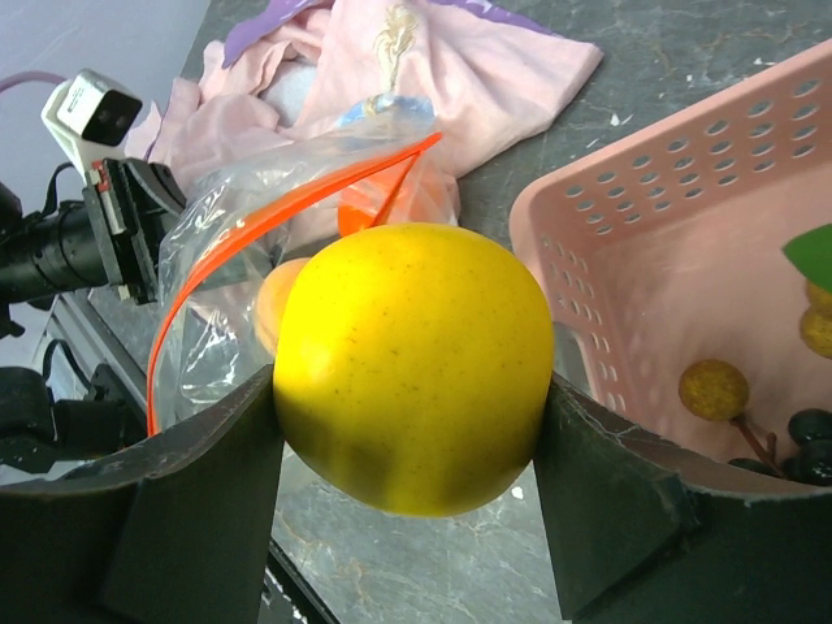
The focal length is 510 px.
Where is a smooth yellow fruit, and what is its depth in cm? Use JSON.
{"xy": [417, 343], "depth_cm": 11.2}
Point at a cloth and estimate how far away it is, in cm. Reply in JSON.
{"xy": [498, 78], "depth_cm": 32.6}
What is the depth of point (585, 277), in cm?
26.6
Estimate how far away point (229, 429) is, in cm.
9.5
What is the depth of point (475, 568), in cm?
29.5
